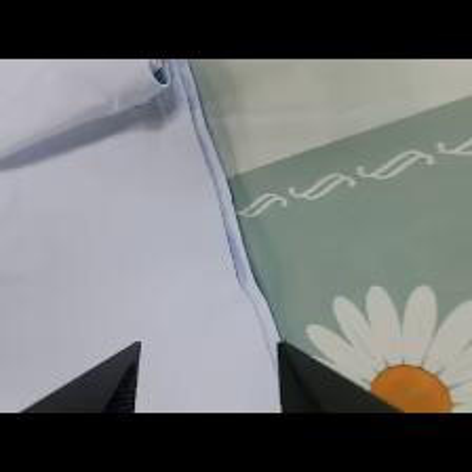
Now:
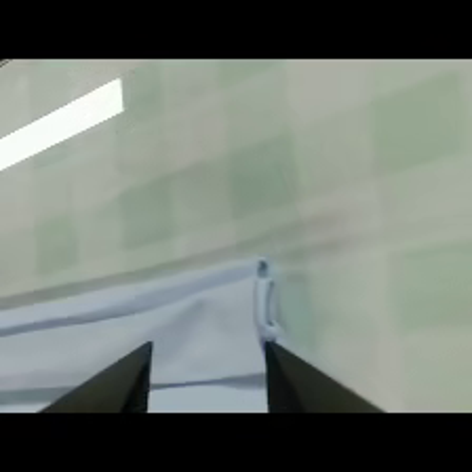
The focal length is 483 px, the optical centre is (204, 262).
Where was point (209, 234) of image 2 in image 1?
out of view
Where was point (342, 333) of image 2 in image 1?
out of view
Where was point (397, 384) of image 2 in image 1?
out of view
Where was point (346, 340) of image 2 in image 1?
out of view
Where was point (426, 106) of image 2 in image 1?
out of view
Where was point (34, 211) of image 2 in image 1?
out of view
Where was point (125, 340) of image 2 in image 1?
out of view
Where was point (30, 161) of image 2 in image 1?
out of view
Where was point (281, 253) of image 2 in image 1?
out of view
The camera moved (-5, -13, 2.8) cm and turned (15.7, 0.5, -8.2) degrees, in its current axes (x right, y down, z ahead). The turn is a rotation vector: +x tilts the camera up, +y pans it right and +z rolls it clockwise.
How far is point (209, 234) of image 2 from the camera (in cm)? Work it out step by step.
Same point in image 1: out of view, so can't triangulate
Estimated depth ≈ 28.1 cm
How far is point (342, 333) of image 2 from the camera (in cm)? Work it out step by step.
Same point in image 1: out of view, so can't triangulate
Estimated depth ≈ 24.0 cm
